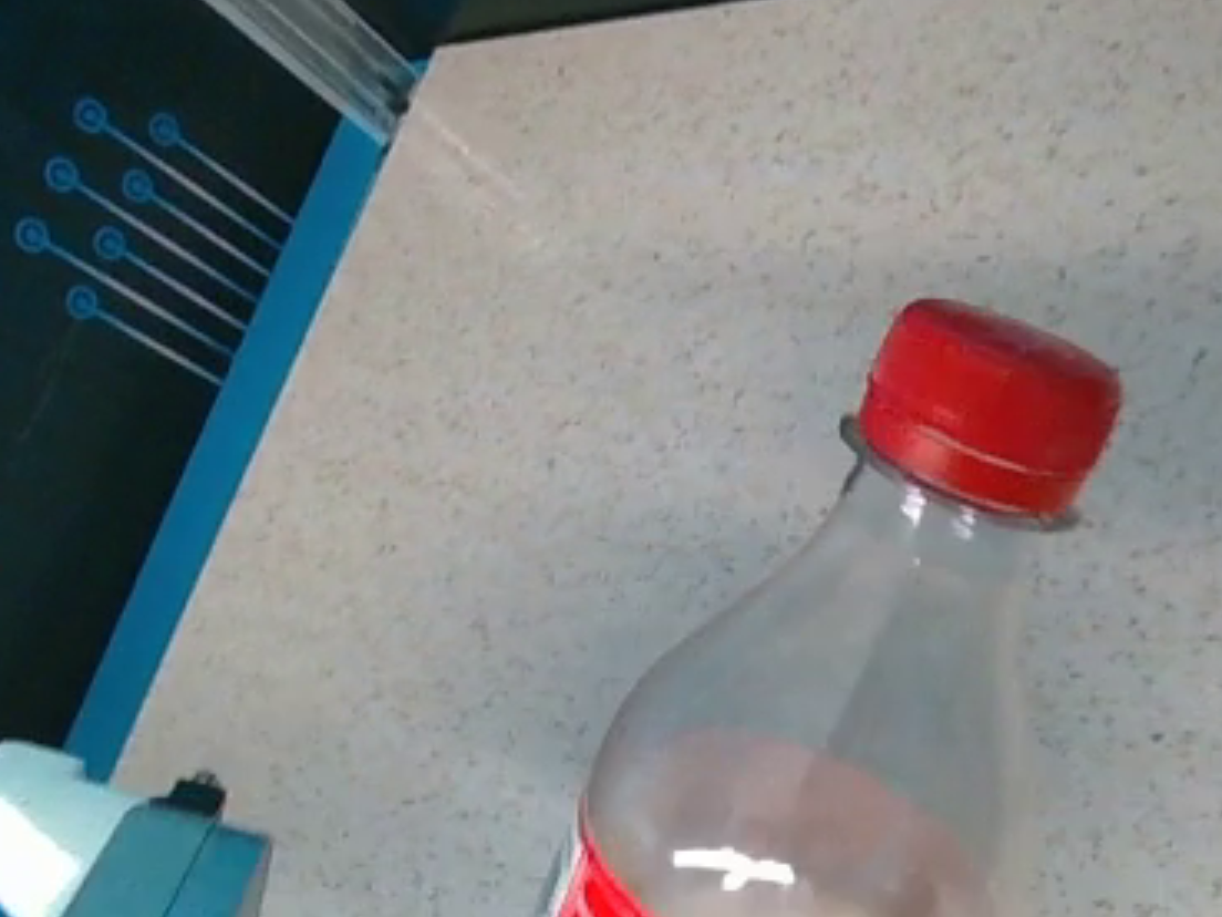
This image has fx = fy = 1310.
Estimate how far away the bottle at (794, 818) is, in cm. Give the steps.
Real size ≈ 5.7 cm
Opposite edges: (603, 745), (994, 896)
Size in pixels = sqrt((994 - 603)^2 + (896 - 745)^2) = 419 px
Distance from the camera = focal length * real size / size in pixels = 1310 * 5.7 / 419 = 17.8 cm
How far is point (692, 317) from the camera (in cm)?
55.8
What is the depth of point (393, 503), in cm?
62.7
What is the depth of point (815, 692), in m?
0.17
